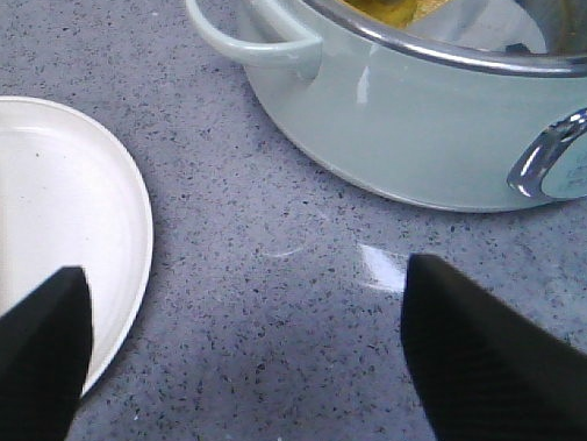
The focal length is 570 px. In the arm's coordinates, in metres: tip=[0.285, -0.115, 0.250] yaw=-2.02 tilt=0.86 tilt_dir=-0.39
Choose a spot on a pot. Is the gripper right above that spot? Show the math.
Pot: at (487, 102)
Where the gripper would land: (263, 388)
Offset right in the image ≈ 0.088 m
Offset up in the image ≈ 0.088 m
Image right, in the arm's axes = (cos(yaw), sin(yaw)) = (cos(-2.02), sin(-2.02)) = (-0.434, -0.901)
Image up, in the arm's axes = (-sin(yaw), cos(yaw)) = (0.901, -0.434)
Move = offset right × image right + offset up × image up = 0.088 × (-0.434, -0.901) + 0.088 × (0.901, -0.434) = (0.041, -0.117) m
Target = tip + move = (0.285, -0.115) + (0.041, -0.117) = (0.326, -0.232) m
Length of the move = √(0.041² + (-0.117)²) = 0.124 m
Lined up (within 0.02 m)? 0.124 ≥ 0.02, so no
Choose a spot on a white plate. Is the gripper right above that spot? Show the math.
White plate: at (62, 196)
Where the gripper would land: (263, 388)
Offset right in the image ≈ -0.113 m
Offset up in the image ≈ 0.104 m
Image right, in the arm's axes = (cos(yaw), sin(yaw)) = (cos(-2.02), sin(-2.02)) = (-0.434, -0.901)
Image up, in the arm's axes = (-sin(yaw), cos(yaw)) = (0.901, -0.434)
Move = offset right × image right + offset up × image up = -0.113 × (-0.434, -0.901) + 0.104 × (0.901, -0.434) = (0.143, 0.057) m
Target = tip + move = (0.285, -0.115) + (0.143, 0.057) = (0.428, -0.058) m
Length of the move = √(0.143² + 0.057²) = 0.154 m
Lined up (within 0.02 m)? 0.154 ≥ 0.02, so no
